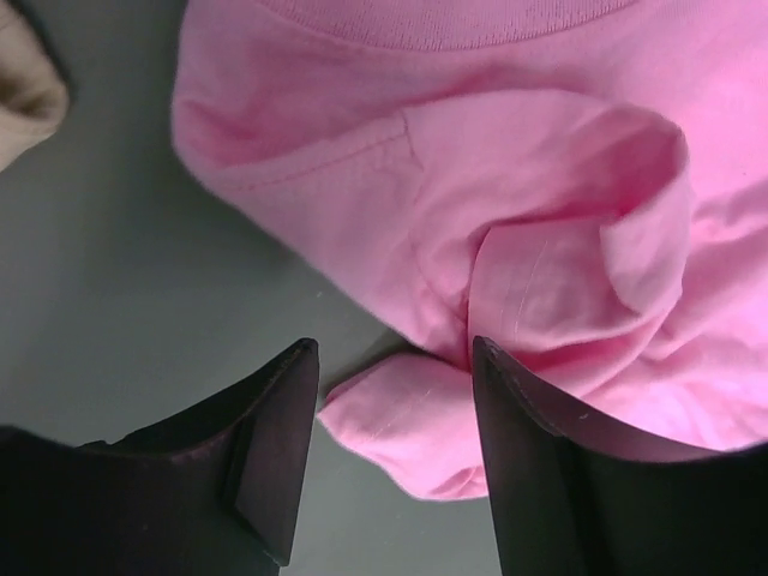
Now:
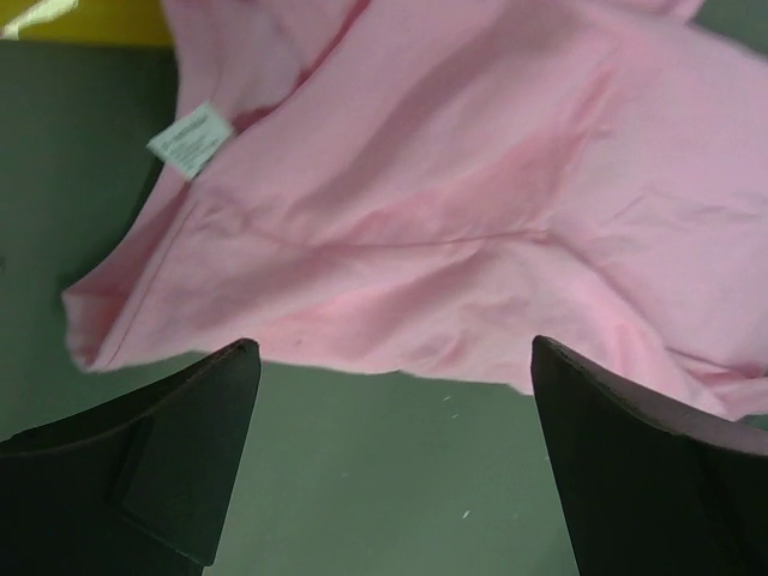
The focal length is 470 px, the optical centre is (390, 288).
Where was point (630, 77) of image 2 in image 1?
out of view
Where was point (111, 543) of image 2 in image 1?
on the gripper
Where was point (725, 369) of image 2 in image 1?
out of view
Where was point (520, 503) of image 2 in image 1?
hidden
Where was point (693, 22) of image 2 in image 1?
out of view
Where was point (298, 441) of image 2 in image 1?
hidden
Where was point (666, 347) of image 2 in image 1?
out of view
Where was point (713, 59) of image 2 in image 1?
out of view
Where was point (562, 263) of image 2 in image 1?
out of view
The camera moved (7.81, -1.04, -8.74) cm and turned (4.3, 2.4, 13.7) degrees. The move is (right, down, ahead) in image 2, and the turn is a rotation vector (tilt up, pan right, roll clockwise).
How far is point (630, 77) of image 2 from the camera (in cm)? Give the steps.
Same point in image 1: out of view, so can't triangulate
Depth by eye ≈ 27.0 cm
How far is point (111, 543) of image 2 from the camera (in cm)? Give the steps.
Same point in image 1: it moves with the camera, so can't triangulate
Depth by eye ≈ 7.4 cm
